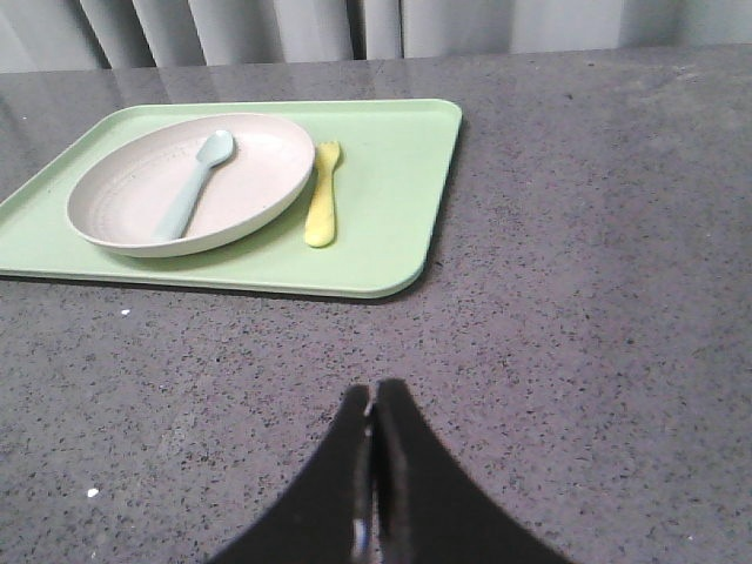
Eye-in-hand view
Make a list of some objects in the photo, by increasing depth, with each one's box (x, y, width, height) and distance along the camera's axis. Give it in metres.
1. yellow utensil: [304, 141, 37, 107]; 0.419 m
2. green tray: [0, 100, 462, 198]; 0.474 m
3. white oval plate: [67, 113, 248, 144]; 0.477 m
4. light blue spoon: [153, 130, 82, 112]; 0.518 m

